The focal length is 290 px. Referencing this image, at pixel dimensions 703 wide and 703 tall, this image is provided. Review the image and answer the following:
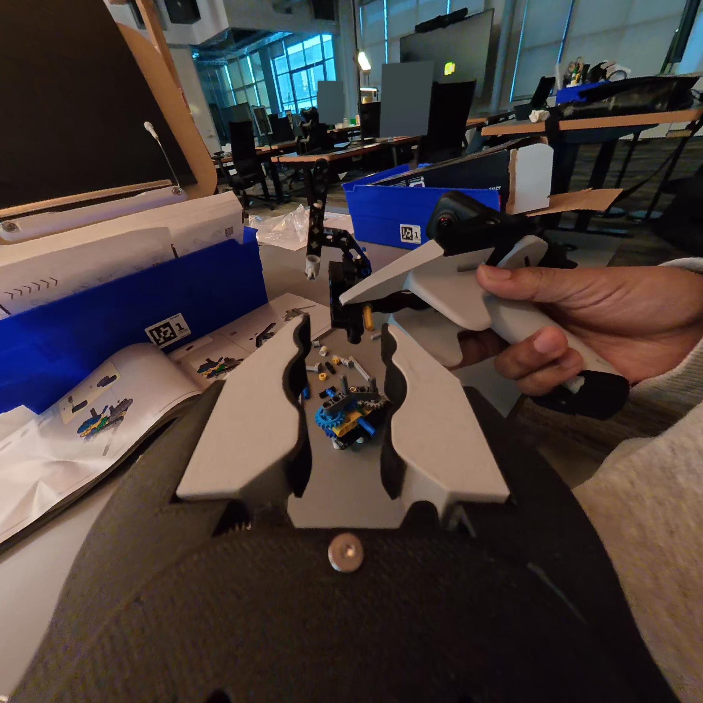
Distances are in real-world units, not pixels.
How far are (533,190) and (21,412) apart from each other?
65.2 cm

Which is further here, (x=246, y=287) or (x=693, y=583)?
(x=246, y=287)

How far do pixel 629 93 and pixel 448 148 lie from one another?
1360 mm

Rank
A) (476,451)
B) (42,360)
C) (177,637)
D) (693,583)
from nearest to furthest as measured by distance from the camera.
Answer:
(177,637) < (476,451) < (693,583) < (42,360)

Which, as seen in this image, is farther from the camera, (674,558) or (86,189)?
(86,189)

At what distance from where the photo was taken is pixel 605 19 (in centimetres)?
427.3

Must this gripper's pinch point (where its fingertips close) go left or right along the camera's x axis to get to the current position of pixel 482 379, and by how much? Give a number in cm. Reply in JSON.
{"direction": "right", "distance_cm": 11.7}

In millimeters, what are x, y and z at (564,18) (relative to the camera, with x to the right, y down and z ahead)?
(3274, -5114, 4535)

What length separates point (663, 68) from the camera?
2.010 m

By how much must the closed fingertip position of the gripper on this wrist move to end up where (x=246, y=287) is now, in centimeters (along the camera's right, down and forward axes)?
(-13.5, -6.9, 22.9)

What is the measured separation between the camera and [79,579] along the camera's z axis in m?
0.050

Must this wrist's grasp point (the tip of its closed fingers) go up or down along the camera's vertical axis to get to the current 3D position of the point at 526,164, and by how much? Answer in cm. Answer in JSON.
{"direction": "up", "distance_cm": 23.3}

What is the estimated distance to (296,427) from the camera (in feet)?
0.257

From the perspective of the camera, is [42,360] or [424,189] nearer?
[42,360]

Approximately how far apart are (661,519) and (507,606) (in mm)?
116

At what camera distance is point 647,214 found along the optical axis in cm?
224.4

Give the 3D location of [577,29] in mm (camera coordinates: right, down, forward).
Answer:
(3446, -4909, 4496)

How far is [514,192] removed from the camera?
409 mm

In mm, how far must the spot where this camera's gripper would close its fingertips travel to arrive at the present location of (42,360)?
295

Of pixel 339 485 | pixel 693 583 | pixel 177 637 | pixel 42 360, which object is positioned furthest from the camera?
pixel 42 360

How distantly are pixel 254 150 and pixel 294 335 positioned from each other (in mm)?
4484

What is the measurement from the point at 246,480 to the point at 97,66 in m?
0.594

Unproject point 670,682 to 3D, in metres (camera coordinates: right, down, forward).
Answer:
(0.087, 0.090, 0.080)

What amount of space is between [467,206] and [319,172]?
15.2 centimetres

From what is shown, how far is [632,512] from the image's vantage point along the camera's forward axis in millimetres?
115

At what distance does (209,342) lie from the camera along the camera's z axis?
0.352 meters

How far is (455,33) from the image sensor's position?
4526 millimetres
